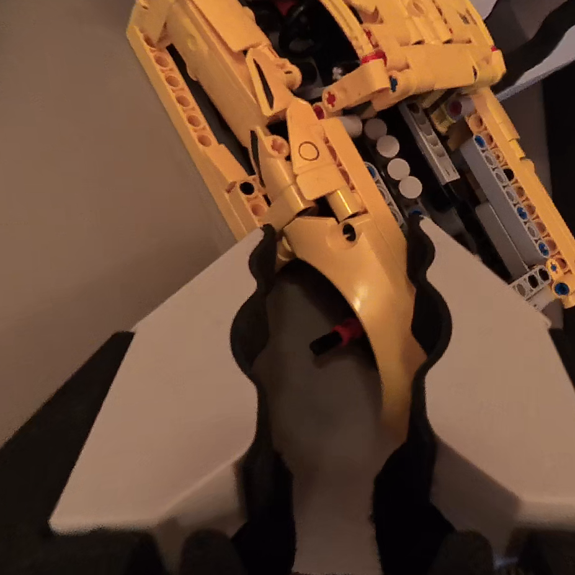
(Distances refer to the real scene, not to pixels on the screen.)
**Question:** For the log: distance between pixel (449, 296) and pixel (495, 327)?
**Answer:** Measured in 3D, the distance from pixel (449, 296) to pixel (495, 327) is 1.2cm.

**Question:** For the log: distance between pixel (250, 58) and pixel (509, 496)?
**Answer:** Measured in 3D, the distance from pixel (250, 58) to pixel (509, 496) is 13.1cm.

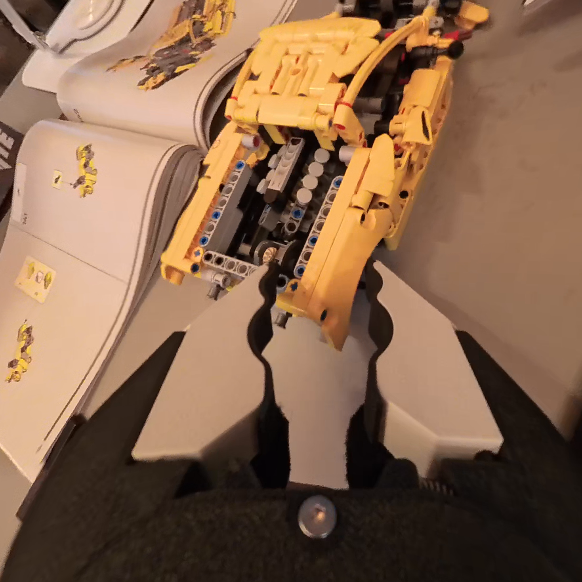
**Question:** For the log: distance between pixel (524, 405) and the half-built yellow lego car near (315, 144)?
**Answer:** Measured in 3D, the distance from pixel (524, 405) to the half-built yellow lego car near (315, 144) is 15.0cm.

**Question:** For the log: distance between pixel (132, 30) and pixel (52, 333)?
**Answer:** Measured in 3D, the distance from pixel (132, 30) to pixel (52, 333) is 33.0cm.

